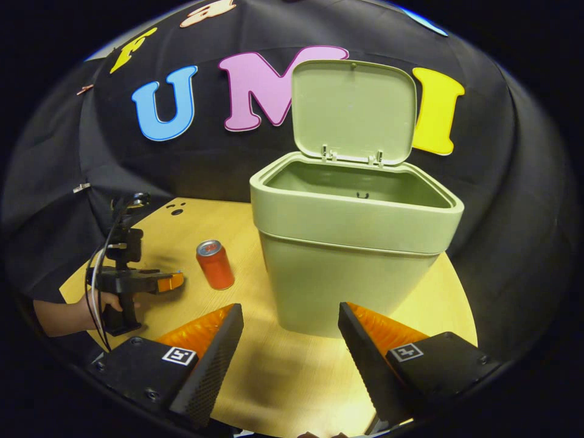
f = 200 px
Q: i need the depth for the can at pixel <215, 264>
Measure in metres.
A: ~0.346 metres.
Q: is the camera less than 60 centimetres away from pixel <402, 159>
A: Yes.
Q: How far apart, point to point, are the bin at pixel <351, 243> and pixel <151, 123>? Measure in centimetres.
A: ~75.7 centimetres.
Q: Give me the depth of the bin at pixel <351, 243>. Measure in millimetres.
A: ~150 millimetres.
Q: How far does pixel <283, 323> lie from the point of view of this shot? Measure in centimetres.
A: ~28.6 centimetres.
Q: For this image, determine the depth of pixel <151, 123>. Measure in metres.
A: ~0.471 metres.
